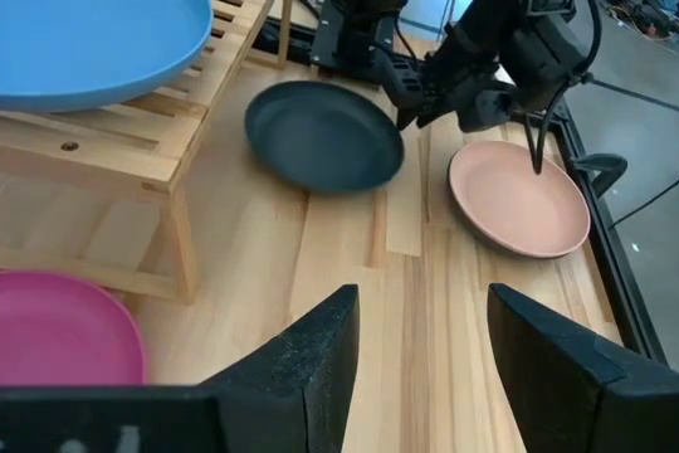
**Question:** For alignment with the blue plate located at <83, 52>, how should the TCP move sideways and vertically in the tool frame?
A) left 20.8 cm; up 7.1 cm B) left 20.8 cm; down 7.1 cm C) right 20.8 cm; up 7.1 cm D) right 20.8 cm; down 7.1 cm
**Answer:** A

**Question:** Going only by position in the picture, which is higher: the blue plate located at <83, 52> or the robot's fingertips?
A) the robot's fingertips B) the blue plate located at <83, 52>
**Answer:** B

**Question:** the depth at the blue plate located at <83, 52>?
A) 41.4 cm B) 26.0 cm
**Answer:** B

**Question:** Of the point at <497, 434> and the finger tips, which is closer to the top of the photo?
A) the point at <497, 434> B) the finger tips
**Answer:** B

